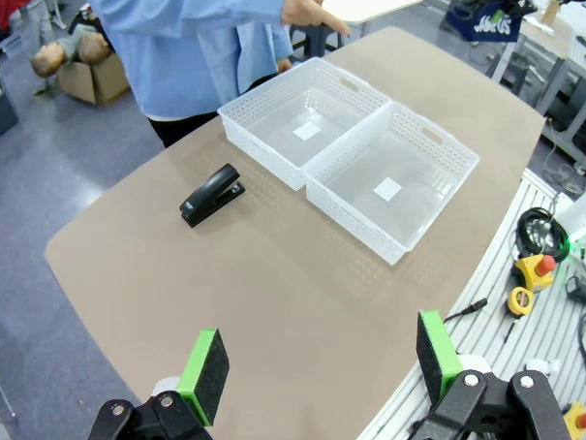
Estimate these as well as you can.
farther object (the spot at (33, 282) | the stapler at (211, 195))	spot at (33, 282)
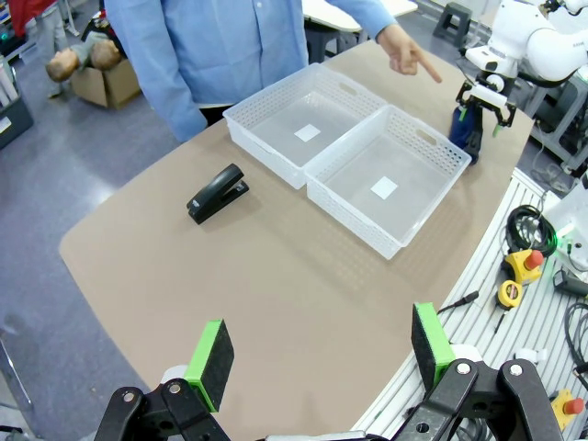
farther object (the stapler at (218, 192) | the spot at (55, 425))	spot at (55, 425)
